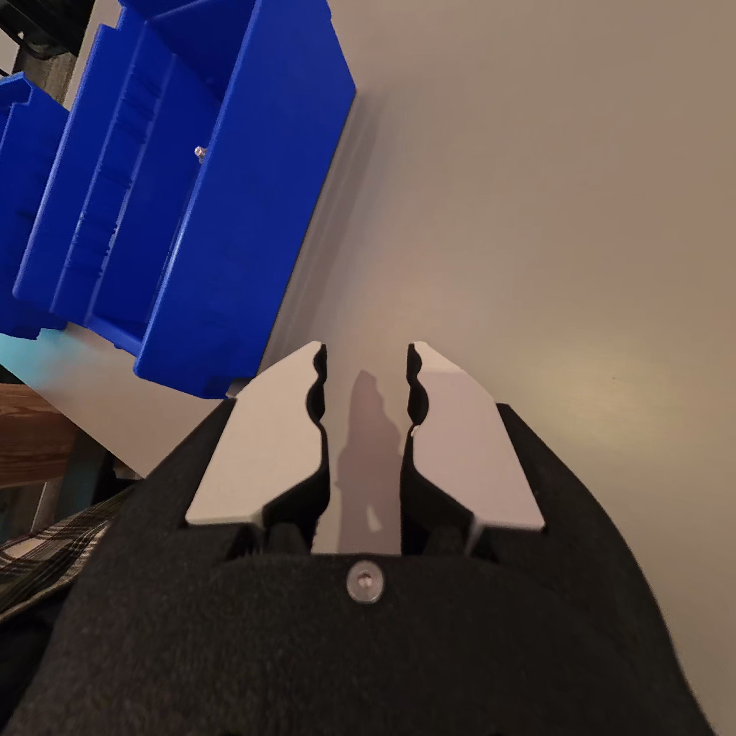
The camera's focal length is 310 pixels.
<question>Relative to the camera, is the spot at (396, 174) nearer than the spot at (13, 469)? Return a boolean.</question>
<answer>true</answer>
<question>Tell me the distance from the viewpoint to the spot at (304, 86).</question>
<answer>21.3 centimetres</answer>
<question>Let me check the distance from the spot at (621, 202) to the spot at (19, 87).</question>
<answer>62.7 centimetres</answer>
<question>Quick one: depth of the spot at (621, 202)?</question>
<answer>17.1 centimetres</answer>
